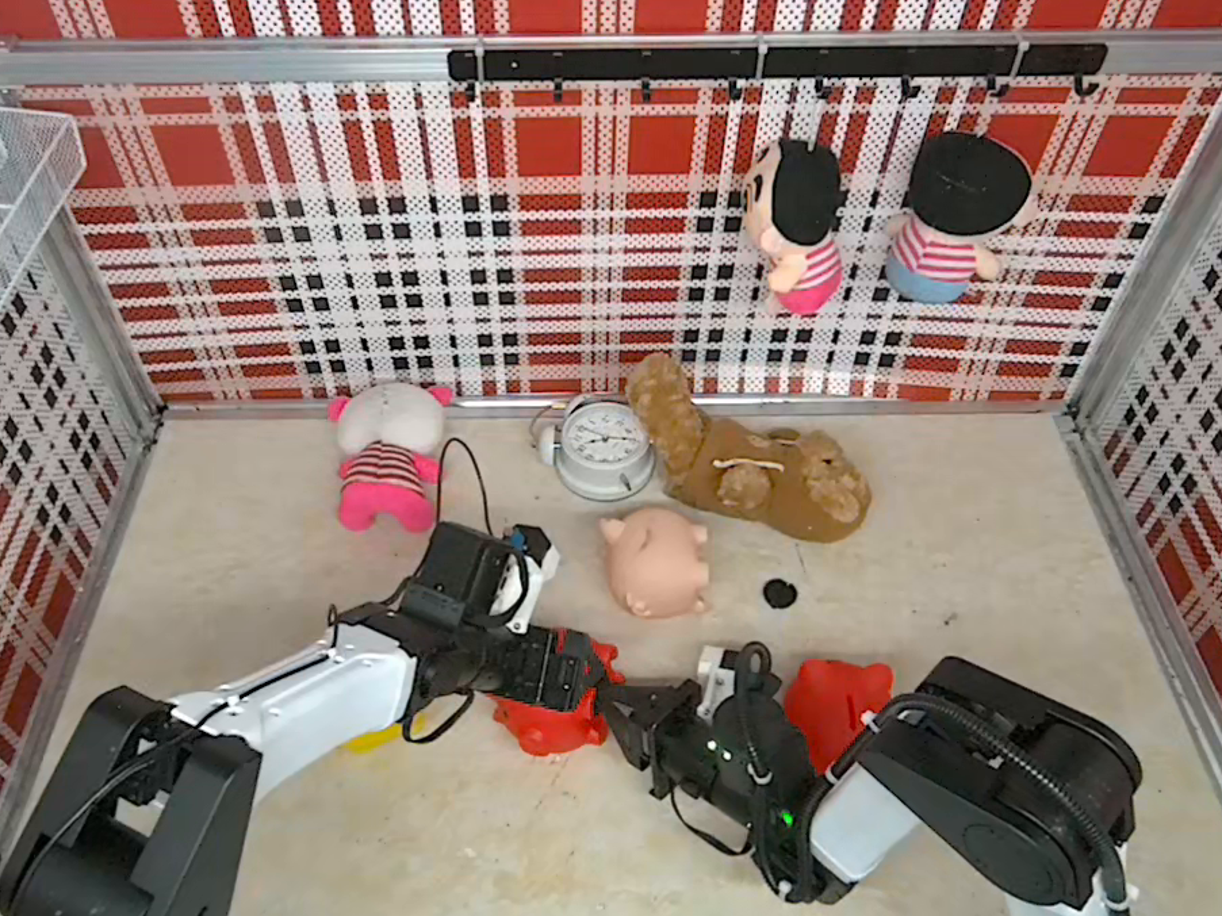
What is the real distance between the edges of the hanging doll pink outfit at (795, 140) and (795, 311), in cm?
16.5
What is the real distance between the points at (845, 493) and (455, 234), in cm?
50.7
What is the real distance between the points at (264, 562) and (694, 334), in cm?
57.9
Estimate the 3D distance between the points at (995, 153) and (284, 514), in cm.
83.1
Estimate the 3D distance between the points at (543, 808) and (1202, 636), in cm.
73.3
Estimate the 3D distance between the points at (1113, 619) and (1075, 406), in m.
0.33
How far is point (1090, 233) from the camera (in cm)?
109.4
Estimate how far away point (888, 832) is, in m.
0.65
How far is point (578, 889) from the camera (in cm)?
86.5
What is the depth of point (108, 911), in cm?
46.2
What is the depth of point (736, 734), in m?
0.74
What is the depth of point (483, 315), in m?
1.20
